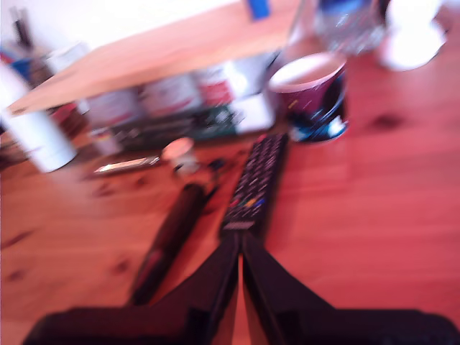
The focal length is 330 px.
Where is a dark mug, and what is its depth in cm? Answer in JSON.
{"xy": [309, 84], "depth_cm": 35.4}
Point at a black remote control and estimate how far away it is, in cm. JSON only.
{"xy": [248, 208], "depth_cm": 31.7}
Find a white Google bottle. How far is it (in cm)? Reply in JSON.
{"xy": [44, 143], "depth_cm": 60.0}
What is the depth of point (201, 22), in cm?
54.4
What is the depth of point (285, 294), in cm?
8.4
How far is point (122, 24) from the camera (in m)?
0.833
